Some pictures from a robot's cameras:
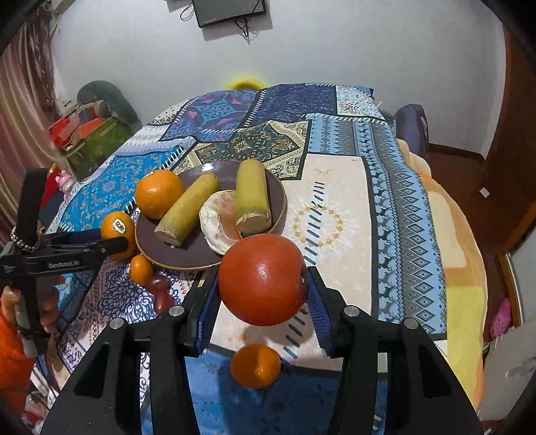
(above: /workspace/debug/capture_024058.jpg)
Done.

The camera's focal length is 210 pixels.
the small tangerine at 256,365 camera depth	120 mm
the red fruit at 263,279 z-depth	89 mm
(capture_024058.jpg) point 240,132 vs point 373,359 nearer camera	point 373,359
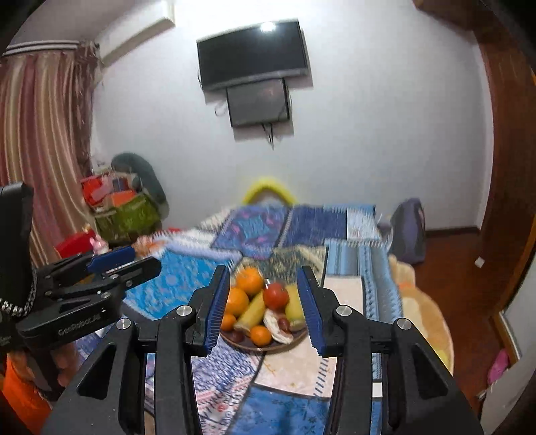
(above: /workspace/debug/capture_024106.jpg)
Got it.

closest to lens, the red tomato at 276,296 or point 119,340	point 119,340
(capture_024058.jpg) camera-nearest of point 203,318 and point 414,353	point 414,353
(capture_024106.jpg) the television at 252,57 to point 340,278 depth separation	570 mm
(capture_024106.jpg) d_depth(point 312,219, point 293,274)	181 mm
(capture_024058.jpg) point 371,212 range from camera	213 mm
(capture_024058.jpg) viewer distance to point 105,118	1072 mm
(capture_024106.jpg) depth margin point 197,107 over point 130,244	177 mm
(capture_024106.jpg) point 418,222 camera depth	1129 mm
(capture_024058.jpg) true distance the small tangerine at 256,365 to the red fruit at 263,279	82 mm
